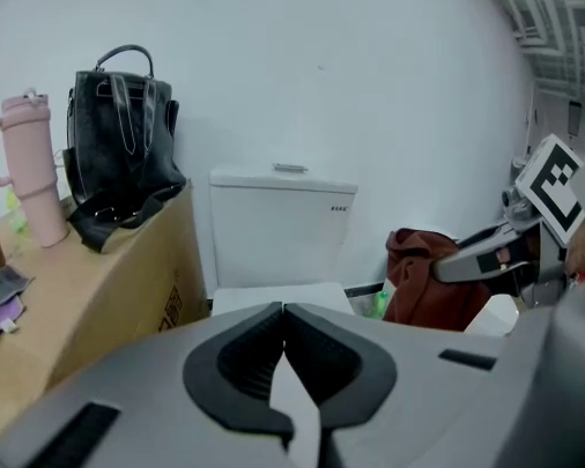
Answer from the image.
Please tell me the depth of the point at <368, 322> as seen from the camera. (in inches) About 3.2 inches.
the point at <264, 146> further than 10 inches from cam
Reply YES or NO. YES.
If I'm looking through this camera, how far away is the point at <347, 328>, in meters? About 0.077 meters.
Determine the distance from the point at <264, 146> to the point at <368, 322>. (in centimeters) About 54.2 centimeters.
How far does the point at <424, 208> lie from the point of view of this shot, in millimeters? About 816 millimeters.
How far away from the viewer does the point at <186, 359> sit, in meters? About 0.051 meters.
